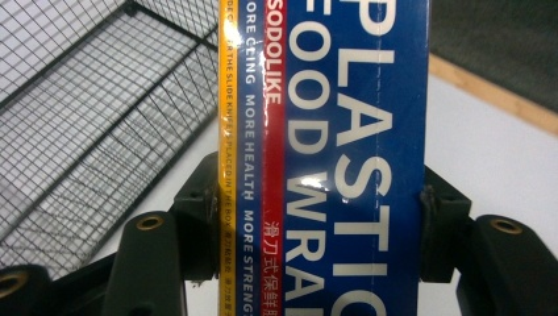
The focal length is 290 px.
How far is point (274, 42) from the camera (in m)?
0.062
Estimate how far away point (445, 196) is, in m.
0.064
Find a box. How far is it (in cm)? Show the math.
Pixel: (324, 59)
Edges: (220, 158), (423, 158)
Size in the image = 423 − 220 = 203 px
Real size ≈ 4.6 cm
Depth = focal length × real size / size in the image = 290 × 4.6 / 203 = 6.6 cm
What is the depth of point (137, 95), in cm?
32.1
